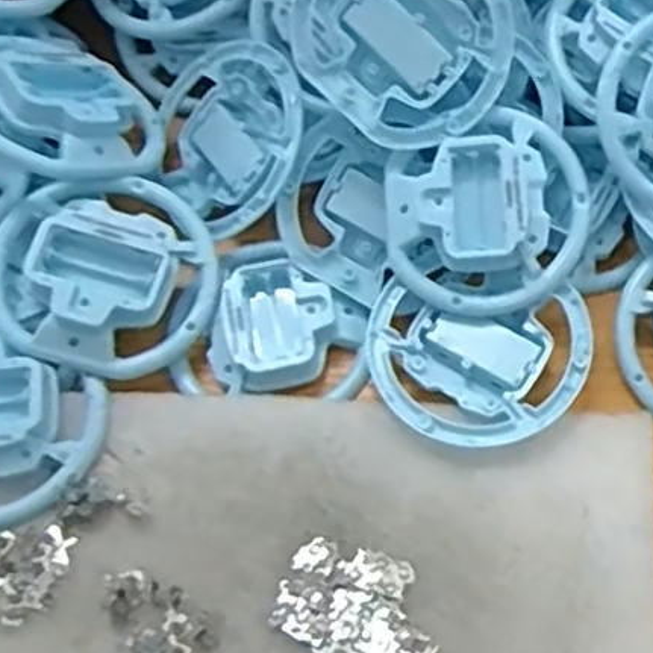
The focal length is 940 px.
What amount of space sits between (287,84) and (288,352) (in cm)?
13.5

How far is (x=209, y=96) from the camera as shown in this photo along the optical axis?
1.700 ft

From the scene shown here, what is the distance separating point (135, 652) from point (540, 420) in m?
0.201

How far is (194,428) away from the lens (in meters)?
0.457

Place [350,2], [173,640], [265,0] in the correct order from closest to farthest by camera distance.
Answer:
[173,640], [350,2], [265,0]

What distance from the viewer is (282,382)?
46.1cm

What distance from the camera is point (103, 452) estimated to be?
455 millimetres

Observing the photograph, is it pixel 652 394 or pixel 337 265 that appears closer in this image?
pixel 652 394

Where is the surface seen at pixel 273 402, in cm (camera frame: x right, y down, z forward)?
(-2.4, 3.7, 45.9)

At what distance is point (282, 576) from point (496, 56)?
0.872 feet

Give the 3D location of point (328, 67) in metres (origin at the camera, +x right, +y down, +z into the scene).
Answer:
(0.002, -0.124, 0.460)

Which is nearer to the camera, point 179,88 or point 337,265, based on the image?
point 337,265

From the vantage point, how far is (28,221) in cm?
48.1

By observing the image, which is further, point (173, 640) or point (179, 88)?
point (179, 88)

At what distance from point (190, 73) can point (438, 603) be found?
31.0cm

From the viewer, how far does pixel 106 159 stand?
1.595 ft

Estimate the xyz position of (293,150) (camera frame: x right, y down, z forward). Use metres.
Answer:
(-0.014, -0.086, 0.472)

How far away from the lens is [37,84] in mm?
479

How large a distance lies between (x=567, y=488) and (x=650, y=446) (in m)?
0.045

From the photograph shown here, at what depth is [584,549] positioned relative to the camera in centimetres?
40.4

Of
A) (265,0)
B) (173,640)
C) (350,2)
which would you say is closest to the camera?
(173,640)

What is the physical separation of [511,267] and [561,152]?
0.208 feet

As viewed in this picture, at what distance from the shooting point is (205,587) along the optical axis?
0.417 m
